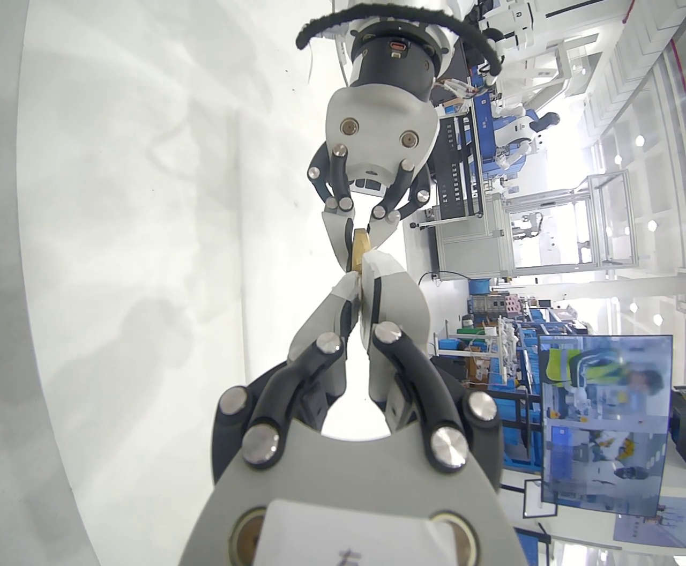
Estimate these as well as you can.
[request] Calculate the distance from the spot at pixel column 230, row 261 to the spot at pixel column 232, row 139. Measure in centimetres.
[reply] 12.2 centimetres
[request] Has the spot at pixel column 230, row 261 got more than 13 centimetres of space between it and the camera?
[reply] Yes
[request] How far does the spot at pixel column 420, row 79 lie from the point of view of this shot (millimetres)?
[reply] 156 millimetres
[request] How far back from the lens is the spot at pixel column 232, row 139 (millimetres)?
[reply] 247 millimetres
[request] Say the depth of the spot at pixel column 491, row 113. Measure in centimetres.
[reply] 231.5 centimetres
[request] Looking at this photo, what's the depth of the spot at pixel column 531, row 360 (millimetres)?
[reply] 3637 millimetres
